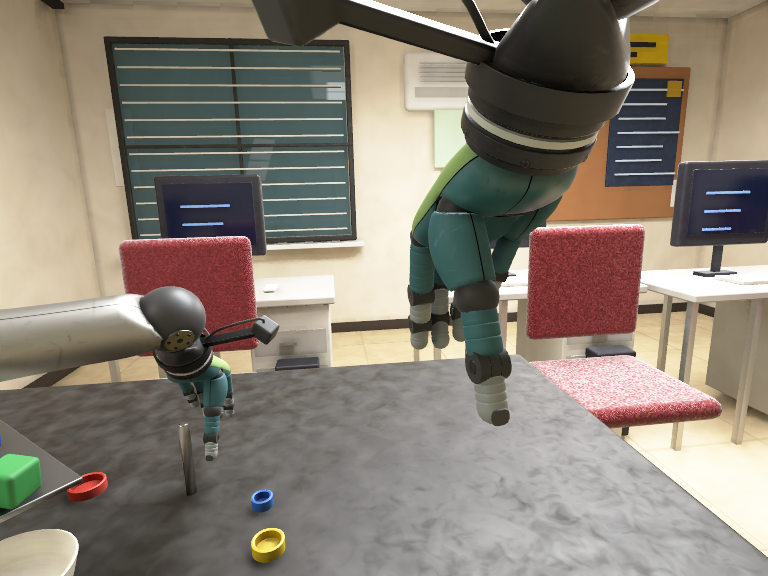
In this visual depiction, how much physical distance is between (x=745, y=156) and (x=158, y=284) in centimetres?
469.6

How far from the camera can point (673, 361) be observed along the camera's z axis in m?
3.142

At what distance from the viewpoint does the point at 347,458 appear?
0.730 m

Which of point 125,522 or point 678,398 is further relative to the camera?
point 678,398

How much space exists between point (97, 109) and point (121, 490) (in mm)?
3767

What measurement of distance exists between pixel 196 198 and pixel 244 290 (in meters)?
0.861

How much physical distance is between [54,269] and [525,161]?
3817mm

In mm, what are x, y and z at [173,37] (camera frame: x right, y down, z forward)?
(-1610, -1916, 3347)

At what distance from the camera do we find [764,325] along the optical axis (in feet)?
7.399

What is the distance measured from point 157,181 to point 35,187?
1.481 meters

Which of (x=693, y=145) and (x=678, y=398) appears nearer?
(x=678, y=398)

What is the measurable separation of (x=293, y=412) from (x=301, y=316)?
119.8 centimetres

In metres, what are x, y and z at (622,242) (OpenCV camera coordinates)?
(0.907, -0.173, 1.664)

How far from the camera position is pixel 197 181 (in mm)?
2202

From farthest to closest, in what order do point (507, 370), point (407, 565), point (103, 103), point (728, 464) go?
point (103, 103) > point (728, 464) > point (407, 565) > point (507, 370)

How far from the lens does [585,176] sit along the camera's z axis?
3989mm

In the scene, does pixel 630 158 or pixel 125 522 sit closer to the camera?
pixel 125 522

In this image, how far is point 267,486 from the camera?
663 mm

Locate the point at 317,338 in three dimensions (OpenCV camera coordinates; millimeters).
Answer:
(-318, 242, 2093)

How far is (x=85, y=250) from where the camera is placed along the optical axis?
3.539 m

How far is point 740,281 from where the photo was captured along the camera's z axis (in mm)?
2051

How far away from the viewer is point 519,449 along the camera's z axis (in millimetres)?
742

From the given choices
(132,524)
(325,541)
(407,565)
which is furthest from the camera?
(132,524)
